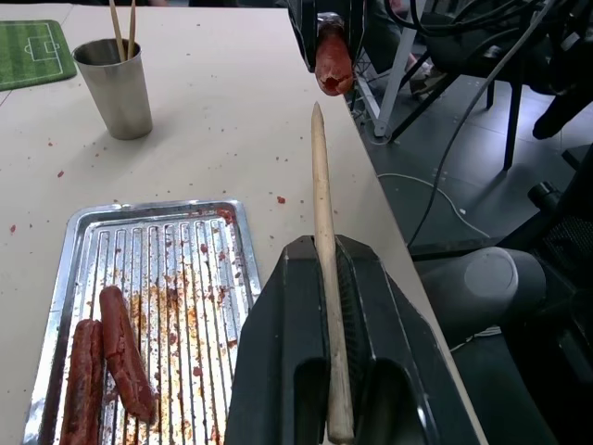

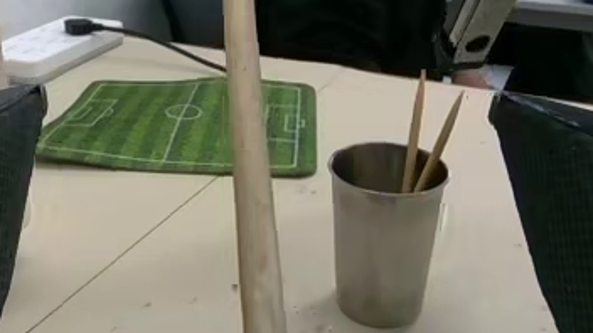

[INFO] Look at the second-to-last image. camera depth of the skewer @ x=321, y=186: 0.111 m
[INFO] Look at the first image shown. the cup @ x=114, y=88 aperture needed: 0.055 m
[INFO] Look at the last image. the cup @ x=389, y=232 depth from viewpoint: 0.330 m
